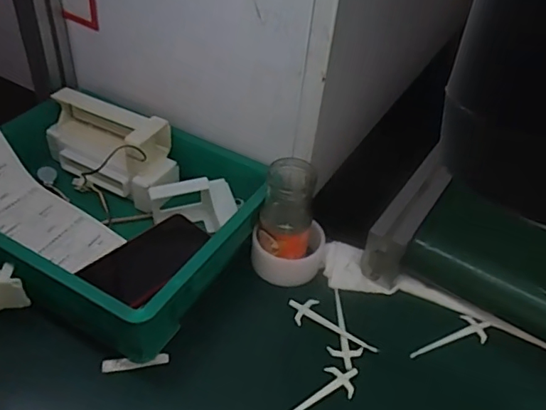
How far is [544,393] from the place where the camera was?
20.43 inches

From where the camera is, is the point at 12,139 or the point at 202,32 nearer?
the point at 202,32

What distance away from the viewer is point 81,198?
66.3 cm

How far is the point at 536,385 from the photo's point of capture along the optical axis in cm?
52.6

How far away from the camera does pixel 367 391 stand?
19.98 inches

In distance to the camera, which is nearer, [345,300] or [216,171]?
[345,300]

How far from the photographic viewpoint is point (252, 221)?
1.943 feet

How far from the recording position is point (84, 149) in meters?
0.70

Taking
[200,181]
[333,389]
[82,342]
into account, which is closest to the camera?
[333,389]

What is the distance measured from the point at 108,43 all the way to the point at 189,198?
0.23 meters

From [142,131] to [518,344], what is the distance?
491mm

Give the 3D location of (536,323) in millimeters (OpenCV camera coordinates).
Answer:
(289, 130, 570)

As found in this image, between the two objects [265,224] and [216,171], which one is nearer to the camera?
[265,224]

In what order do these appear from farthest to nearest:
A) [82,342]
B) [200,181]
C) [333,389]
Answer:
1. [200,181]
2. [82,342]
3. [333,389]

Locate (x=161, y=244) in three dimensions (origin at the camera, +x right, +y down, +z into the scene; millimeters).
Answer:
(-148, 52, 691)

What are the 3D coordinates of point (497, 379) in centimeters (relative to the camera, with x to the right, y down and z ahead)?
(22.9, 17.7, 53.1)

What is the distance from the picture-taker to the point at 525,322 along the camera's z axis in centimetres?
57.3

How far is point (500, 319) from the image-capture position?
579mm

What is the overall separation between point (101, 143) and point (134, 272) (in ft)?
0.60

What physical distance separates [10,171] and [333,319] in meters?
0.43

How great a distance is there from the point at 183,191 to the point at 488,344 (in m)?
0.39

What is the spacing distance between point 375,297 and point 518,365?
0.16m

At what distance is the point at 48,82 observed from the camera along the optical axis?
2.327 feet
